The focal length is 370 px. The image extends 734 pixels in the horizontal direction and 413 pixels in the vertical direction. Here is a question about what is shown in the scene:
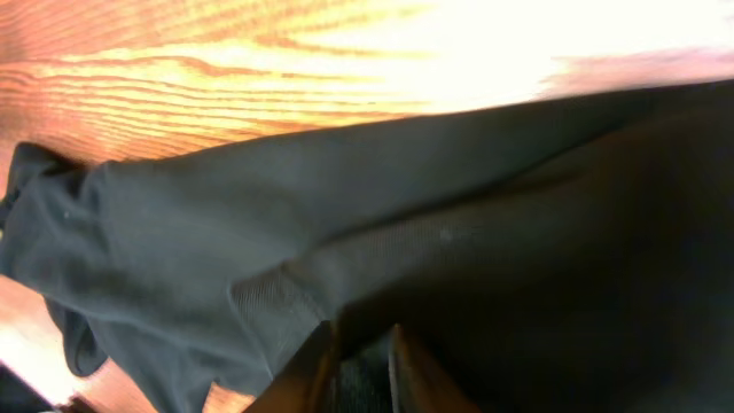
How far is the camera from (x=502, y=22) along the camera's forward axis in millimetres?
119

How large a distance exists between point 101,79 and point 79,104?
0.04m

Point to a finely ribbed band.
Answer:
(275, 304)

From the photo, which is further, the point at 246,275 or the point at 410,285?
the point at 246,275

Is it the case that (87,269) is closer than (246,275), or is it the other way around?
(246,275)

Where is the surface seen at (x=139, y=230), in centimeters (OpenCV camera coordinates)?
(-13.4, 1.5, 22.1)

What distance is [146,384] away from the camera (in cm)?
24.2

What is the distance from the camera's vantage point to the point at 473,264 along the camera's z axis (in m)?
0.13

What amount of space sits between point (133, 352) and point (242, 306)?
0.12 m

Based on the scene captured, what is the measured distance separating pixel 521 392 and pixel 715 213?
0.08 m

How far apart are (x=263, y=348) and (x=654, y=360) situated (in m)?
0.15

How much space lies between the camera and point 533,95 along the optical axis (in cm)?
12.0

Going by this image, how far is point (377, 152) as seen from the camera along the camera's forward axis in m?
0.15

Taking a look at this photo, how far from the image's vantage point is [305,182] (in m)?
0.17

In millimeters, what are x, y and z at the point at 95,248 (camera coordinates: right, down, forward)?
(-178, 29, 246)

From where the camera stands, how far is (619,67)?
108mm

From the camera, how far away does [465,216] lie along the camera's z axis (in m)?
0.13

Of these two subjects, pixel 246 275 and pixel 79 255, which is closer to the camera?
pixel 246 275
